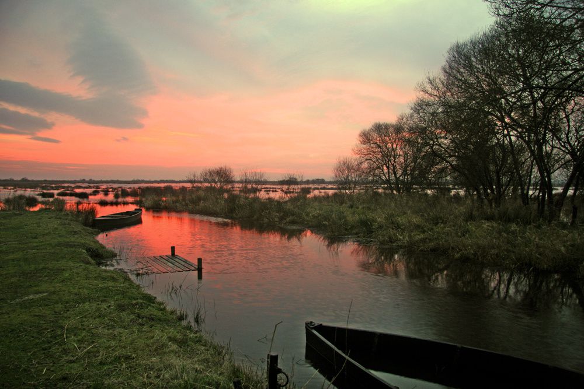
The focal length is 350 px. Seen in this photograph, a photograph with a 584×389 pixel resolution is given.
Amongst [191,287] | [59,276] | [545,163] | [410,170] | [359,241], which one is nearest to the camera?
[59,276]

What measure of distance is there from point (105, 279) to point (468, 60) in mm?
15845

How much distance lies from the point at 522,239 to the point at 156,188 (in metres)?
49.7

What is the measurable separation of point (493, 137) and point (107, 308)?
16364 millimetres

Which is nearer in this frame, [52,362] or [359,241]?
[52,362]

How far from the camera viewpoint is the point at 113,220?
22703 millimetres

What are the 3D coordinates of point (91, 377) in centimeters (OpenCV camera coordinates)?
(-216, 197, 381)

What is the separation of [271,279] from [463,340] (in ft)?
18.7

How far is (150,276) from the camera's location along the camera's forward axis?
10.7 meters

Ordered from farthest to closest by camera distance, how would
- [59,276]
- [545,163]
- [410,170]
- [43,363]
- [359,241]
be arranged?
[410,170] → [359,241] → [545,163] → [59,276] → [43,363]

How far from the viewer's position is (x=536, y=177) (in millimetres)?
17734

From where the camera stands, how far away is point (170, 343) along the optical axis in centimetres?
502

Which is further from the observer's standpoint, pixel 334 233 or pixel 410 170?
pixel 410 170

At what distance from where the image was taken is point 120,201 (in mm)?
44656

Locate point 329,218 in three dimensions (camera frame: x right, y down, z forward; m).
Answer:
(2.34, 1.52, 21.95)

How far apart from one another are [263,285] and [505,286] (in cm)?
679

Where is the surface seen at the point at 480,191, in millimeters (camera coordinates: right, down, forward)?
(10838, -201, 20297)

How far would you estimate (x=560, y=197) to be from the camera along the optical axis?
14.6m

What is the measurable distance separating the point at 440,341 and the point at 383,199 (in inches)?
818

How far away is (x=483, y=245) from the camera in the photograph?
40.9 ft

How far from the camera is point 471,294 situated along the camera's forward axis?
9250 millimetres

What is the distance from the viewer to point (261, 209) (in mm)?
27578

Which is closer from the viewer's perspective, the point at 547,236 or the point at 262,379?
the point at 262,379
